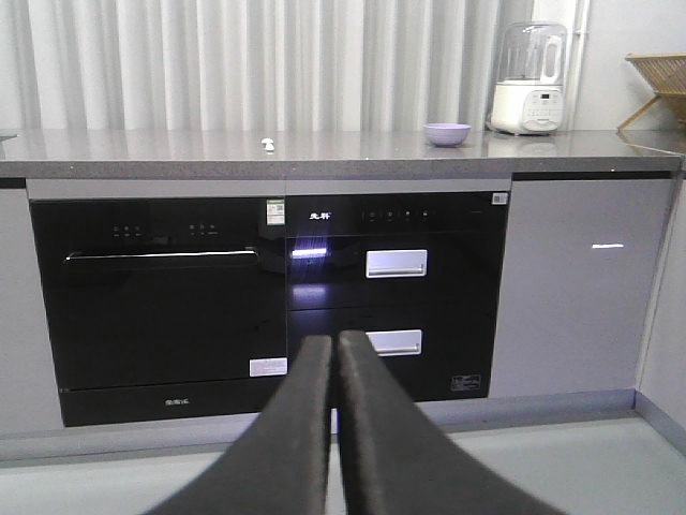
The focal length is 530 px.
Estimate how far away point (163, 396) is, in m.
1.41
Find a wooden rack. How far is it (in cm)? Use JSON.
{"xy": [660, 86], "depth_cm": 187.2}
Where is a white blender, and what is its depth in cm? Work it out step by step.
Location: (528, 81)
Edge pixels: (497, 77), (563, 80)
Apparent size = √((563 − 497)² + (80 − 77)²) = 66 px
True size ≈ 21.6 cm
Depth = focal length × true size / apparent size = 530 × 21.6 / 66 = 173.5 cm
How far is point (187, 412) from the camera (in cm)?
143.3
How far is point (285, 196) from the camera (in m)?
1.29
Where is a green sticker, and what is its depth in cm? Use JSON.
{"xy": [274, 212], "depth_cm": 129.6}
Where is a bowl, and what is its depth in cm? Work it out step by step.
Location: (446, 132)
Edge pixels: (426, 135), (467, 135)
Apparent size = 467 − 426 = 41 px
True size ≈ 11.4 cm
Depth = focal length × true size / apparent size = 530 × 11.4 / 41 = 147.4 cm
